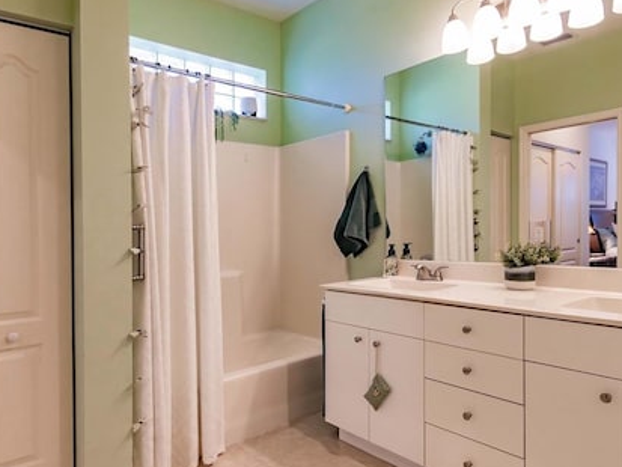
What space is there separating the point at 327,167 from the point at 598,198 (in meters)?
1.73

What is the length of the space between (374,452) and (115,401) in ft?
4.27

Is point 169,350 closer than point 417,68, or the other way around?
point 169,350

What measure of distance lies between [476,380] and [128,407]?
147 cm

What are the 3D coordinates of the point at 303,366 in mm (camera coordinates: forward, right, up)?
(2850, -49, -818)

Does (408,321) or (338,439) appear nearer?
(408,321)

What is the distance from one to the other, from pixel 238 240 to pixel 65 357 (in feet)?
5.99

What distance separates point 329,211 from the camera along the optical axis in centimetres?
339

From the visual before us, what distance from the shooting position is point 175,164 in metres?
2.28

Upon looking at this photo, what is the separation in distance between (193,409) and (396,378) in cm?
99

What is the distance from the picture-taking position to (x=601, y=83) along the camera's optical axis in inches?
83.2

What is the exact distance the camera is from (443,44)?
2591 mm

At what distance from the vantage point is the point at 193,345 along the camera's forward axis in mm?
2252

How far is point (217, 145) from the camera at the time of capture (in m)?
3.50

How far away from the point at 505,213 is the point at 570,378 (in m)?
0.99

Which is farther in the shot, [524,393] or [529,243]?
[529,243]

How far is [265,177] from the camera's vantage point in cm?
376

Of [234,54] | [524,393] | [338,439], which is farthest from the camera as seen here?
[234,54]

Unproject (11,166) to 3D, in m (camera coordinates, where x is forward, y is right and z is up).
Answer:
(1.86, -1.19, 0.26)

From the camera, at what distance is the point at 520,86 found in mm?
2377

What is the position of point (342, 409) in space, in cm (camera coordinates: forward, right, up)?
(240, 16, -91)

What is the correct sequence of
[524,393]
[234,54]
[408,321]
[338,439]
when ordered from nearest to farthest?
[524,393] < [408,321] < [338,439] < [234,54]

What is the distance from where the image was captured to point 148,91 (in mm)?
2184
